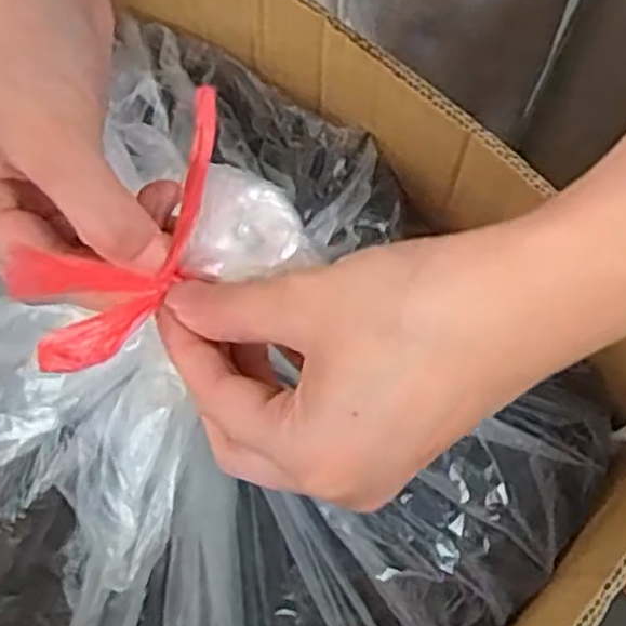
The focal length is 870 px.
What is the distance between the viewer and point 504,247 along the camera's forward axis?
0.215 meters

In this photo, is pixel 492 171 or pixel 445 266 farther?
pixel 492 171

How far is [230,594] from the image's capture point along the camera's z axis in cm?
35.3

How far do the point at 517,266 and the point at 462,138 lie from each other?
205 mm

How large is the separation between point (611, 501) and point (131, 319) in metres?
0.273

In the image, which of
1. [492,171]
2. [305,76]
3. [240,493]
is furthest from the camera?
[305,76]

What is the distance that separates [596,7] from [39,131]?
419mm

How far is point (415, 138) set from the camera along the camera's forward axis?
43.0cm

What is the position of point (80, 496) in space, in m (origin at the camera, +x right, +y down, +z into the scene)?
(-0.079, 0.063, 0.300)

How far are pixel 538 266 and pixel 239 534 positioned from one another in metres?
0.188

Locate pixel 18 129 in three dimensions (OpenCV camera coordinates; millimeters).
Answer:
(-87, -54, 260)

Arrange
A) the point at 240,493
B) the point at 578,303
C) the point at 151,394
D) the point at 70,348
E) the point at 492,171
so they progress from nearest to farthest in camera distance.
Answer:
the point at 578,303
the point at 70,348
the point at 151,394
the point at 240,493
the point at 492,171

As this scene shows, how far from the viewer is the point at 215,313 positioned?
261 millimetres

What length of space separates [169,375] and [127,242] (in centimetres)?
4.9

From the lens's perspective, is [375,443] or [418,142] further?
[418,142]

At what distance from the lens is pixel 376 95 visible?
1.401ft

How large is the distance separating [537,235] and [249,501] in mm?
177

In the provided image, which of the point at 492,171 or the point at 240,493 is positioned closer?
the point at 240,493

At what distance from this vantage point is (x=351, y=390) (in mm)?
220

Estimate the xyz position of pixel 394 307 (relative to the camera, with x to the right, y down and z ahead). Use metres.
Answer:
(0.021, -0.001, 0.220)

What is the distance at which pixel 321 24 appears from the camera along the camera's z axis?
422 mm

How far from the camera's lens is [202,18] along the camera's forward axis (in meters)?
0.487

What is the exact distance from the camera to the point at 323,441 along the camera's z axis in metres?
0.222
